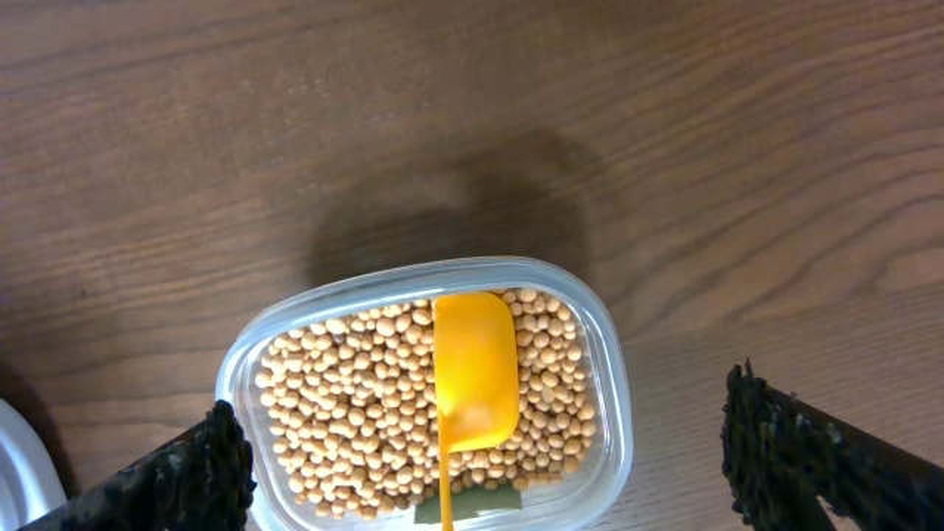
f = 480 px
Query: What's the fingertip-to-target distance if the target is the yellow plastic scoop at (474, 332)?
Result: ~9.2 cm
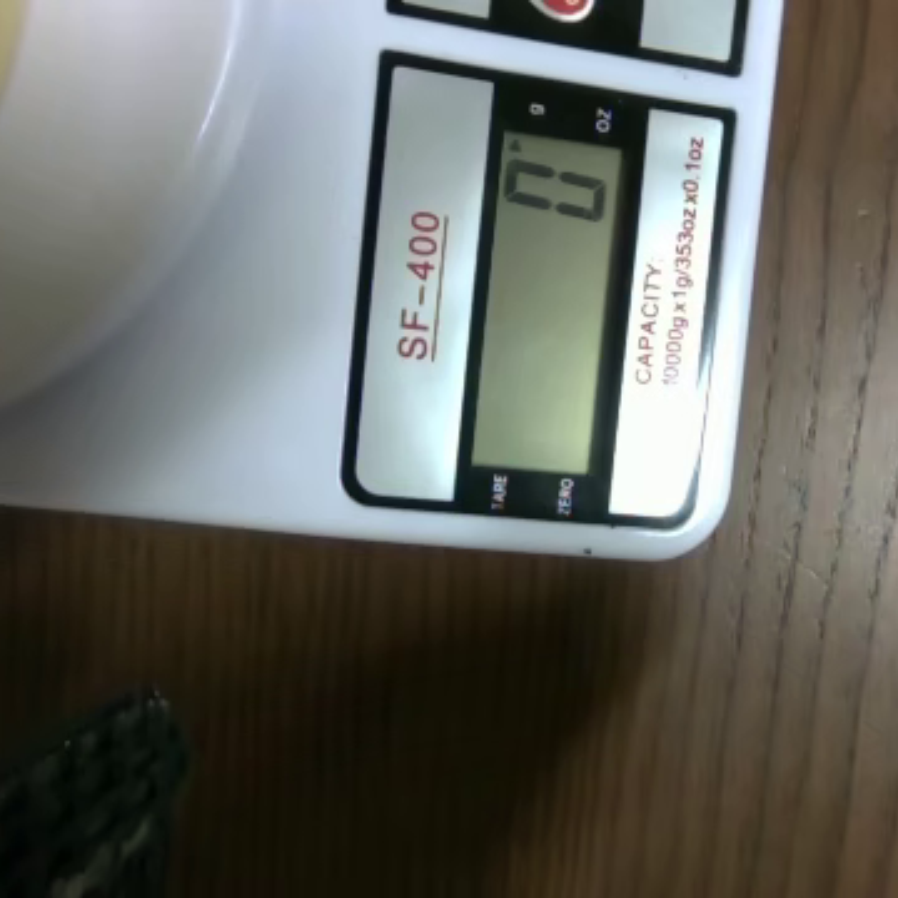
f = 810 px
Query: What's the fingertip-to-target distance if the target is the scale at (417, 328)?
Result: ~6.4 cm
